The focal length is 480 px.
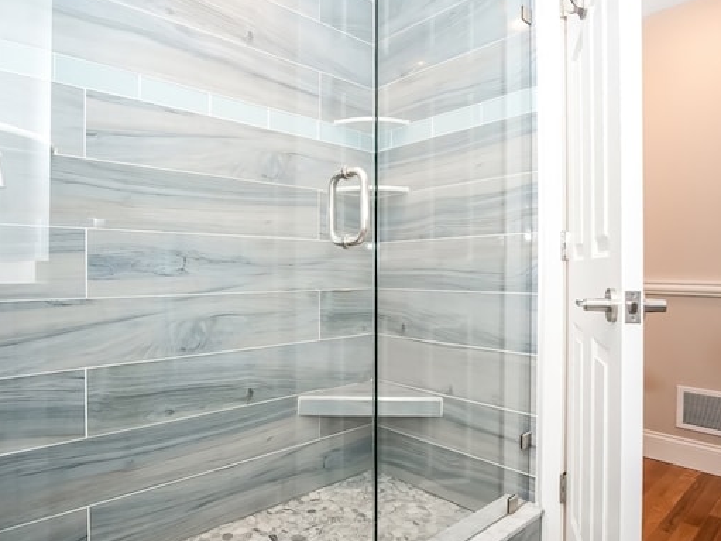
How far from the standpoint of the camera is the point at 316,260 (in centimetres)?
187

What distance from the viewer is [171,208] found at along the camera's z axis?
154 centimetres

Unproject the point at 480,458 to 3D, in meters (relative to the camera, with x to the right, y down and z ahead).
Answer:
(0.40, 0.62, 1.58)

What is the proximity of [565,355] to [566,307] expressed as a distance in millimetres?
146

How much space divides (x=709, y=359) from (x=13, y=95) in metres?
2.78

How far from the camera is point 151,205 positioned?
1500 millimetres

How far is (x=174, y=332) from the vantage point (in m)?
1.56

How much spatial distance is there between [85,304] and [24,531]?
23.2 inches

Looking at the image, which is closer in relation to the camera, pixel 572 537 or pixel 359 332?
pixel 572 537

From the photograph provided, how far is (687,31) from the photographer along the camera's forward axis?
221 centimetres

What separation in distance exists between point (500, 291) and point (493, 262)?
0.10m

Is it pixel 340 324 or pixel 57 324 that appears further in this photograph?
pixel 340 324

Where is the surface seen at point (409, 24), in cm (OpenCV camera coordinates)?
(18, -88, 169)

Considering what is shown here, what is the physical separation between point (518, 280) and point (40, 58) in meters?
1.48

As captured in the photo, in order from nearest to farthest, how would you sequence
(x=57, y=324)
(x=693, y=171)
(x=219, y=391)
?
1. (x=57, y=324)
2. (x=219, y=391)
3. (x=693, y=171)

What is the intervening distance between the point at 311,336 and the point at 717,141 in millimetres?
2025

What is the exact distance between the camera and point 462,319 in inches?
64.4

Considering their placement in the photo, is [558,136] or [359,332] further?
[359,332]

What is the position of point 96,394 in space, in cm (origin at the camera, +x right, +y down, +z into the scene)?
(-75, 35, 141)

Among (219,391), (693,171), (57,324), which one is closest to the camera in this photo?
(57,324)

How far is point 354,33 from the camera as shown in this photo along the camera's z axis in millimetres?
1950

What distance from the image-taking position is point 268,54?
1728mm

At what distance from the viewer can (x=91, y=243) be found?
4.54ft
